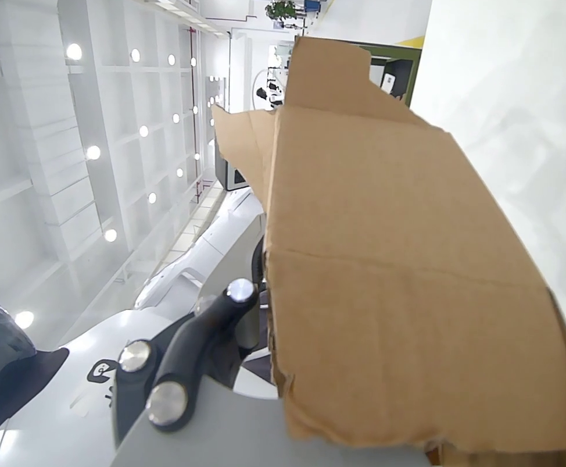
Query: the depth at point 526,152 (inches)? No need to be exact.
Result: 13 inches
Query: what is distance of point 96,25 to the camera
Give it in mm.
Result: 4417 millimeters
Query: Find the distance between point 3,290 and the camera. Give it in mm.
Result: 3757 millimeters
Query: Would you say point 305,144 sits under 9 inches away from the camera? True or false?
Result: True
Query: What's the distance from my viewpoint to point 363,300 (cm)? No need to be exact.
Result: 7 centimeters
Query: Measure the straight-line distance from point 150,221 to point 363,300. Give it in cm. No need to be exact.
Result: 736 centimeters
